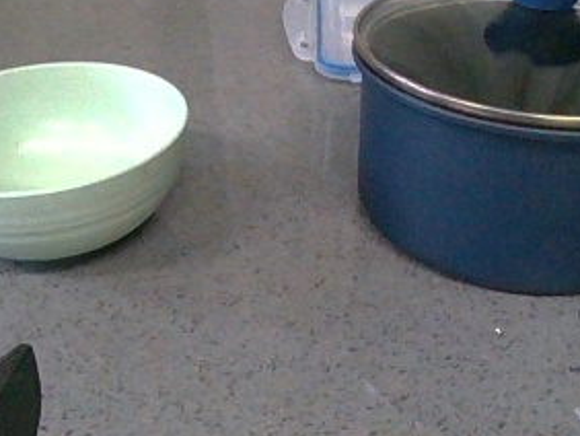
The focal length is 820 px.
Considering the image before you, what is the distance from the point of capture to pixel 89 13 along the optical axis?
26.92 inches

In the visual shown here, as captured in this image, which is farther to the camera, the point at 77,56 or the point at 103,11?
the point at 103,11

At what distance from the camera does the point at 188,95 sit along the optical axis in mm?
542

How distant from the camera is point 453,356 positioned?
1.080 ft

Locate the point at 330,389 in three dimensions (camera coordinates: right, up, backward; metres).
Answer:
(0.015, -0.065, -0.314)

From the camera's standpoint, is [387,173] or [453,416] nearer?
[453,416]

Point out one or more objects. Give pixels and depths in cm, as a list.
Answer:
- green bowl [40, 161]: 43.4 cm

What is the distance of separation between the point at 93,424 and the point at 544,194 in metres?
0.194

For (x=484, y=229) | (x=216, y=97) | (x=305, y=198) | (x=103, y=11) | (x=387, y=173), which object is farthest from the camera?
(x=103, y=11)

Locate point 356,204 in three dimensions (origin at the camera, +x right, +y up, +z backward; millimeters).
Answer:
(35, 7, -425)

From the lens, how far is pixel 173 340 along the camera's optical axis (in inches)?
13.33

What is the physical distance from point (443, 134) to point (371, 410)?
0.113 metres

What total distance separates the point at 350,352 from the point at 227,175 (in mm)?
153

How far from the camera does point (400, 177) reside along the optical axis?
1.205 ft

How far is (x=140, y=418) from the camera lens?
0.303m

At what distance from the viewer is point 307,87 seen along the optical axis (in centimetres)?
54.9

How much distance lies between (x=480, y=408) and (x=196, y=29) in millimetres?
431

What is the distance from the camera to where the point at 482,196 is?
0.338 metres
